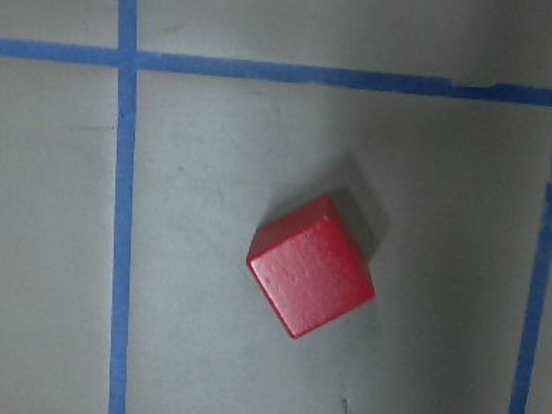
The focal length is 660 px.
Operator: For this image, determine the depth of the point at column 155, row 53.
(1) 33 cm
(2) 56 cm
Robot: 1
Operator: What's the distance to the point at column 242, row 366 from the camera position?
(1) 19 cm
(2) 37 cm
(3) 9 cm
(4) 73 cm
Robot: 2
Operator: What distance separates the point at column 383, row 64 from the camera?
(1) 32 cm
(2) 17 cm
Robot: 1
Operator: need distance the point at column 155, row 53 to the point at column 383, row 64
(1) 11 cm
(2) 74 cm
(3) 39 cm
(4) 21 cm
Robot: 1
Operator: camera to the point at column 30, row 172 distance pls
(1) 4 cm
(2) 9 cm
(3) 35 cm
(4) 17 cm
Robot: 3
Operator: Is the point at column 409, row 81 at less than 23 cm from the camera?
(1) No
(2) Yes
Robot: 1
